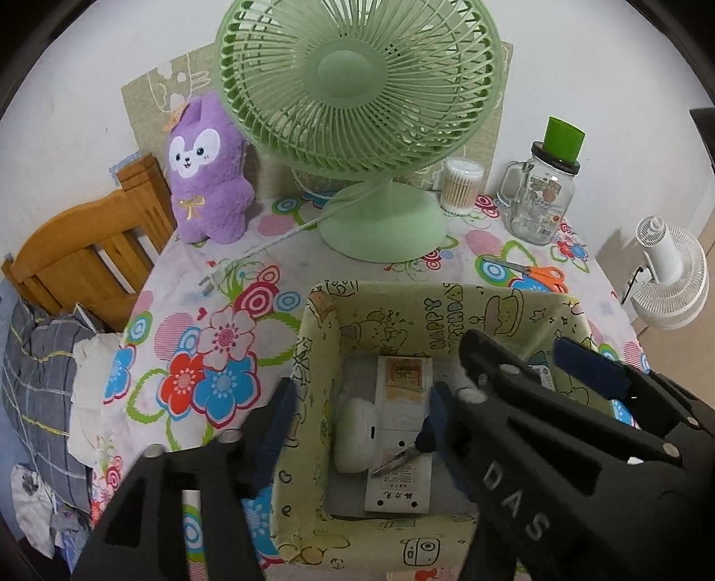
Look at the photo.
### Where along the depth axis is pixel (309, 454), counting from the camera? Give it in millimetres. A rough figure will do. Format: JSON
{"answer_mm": 130}

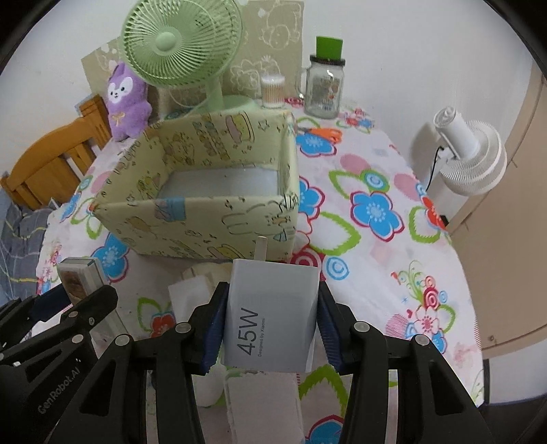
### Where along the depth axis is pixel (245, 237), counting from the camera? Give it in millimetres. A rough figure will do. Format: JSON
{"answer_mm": 178}

